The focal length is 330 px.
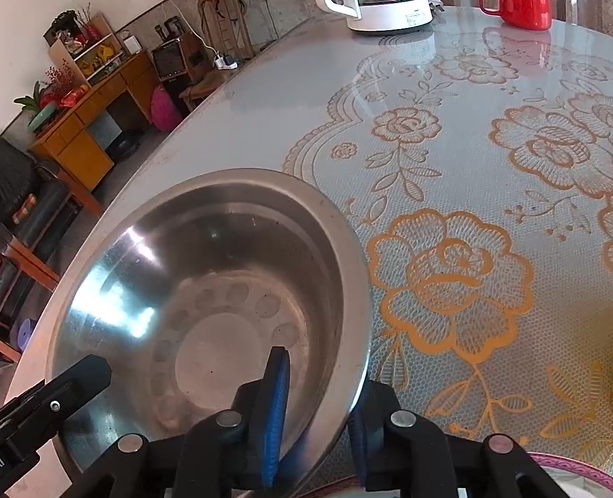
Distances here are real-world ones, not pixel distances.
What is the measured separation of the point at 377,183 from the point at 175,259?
137mm

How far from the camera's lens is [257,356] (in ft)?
0.51

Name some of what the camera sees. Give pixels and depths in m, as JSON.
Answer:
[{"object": "table", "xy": [480, 122], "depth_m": 0.219}]

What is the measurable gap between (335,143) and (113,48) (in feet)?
10.29

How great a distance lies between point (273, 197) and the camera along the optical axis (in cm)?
15.0

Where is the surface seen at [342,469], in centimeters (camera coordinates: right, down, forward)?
(1.5, 9.3, 11.4)

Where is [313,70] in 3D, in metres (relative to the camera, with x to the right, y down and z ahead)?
(0.008, -0.224, 0.363)

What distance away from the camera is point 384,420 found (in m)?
0.08

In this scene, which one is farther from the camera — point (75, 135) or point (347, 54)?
point (75, 135)

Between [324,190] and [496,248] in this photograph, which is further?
[324,190]

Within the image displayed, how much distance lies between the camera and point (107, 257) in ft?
0.55

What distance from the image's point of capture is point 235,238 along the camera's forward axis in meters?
0.17

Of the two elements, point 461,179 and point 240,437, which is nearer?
point 240,437

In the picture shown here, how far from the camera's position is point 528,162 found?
18.2 cm

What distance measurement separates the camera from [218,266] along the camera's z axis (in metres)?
0.18

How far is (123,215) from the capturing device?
0.970ft

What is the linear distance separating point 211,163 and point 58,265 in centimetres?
245.6

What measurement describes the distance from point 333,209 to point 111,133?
10.426ft
